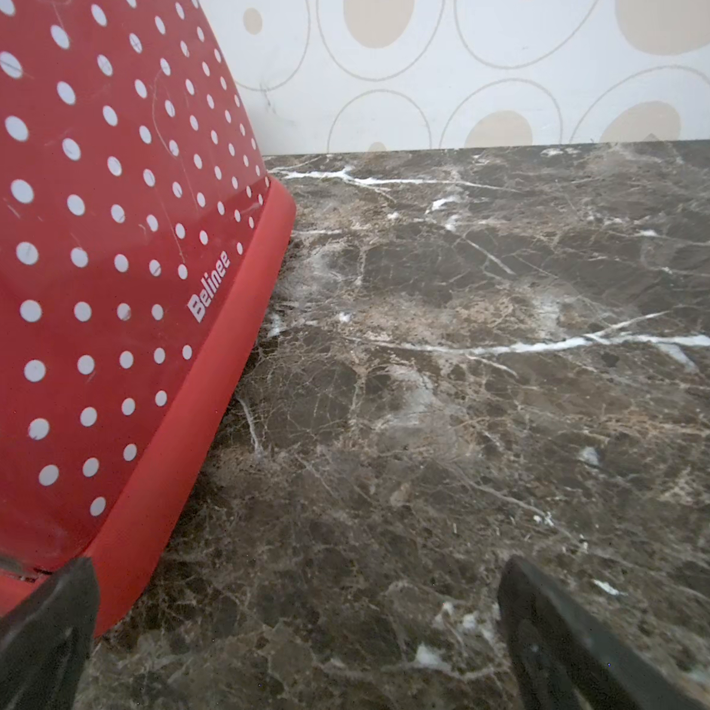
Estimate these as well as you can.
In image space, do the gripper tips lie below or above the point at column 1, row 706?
above

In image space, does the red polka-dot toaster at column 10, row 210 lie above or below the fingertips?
above

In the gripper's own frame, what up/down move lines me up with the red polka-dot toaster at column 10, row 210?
up by 70 mm

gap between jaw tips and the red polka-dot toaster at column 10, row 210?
around 123 mm

